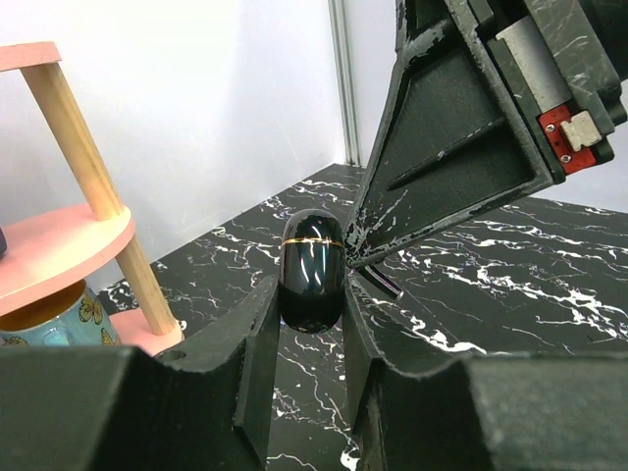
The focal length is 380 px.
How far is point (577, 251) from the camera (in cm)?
53.7
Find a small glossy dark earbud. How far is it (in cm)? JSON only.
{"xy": [312, 249], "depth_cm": 12.4}
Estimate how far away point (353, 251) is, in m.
0.158
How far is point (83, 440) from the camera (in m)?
0.029
